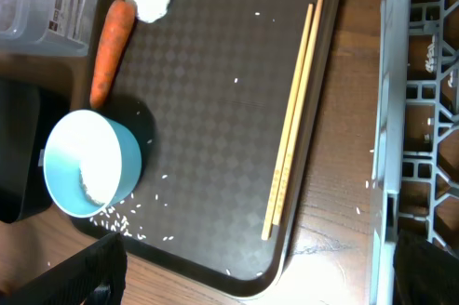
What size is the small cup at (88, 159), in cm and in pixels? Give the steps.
Physical size ~ 12.0 cm
Edge pixels: (46, 183), (132, 136)
Size in pixels = sqrt((132 - 46)**2 + (183 - 136)**2) = 98 px
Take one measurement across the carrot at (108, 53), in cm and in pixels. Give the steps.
Physical size ~ 2.5 cm
Edge pixels: (98, 50), (119, 57)
Size in pixels = sqrt((119 - 98)**2 + (57 - 50)**2) = 22 px
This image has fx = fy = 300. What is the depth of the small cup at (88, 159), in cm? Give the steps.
Distance = focal length * physical size / size in pixels = 300 * 12.0 / 98 = 36.7 cm
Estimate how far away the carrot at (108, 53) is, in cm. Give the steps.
Distance = focal length * physical size / size in pixels = 300 * 2.5 / 22 = 34.1 cm
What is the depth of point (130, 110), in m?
0.371
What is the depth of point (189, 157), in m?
0.341
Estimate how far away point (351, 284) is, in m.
0.284
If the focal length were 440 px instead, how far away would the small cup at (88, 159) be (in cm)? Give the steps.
Distance = focal length * physical size / size in pixels = 440 * 12.0 / 98 = 53.9 cm
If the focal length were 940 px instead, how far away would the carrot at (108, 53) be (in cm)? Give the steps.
Distance = focal length * physical size / size in pixels = 940 * 2.5 / 22 = 106.8 cm
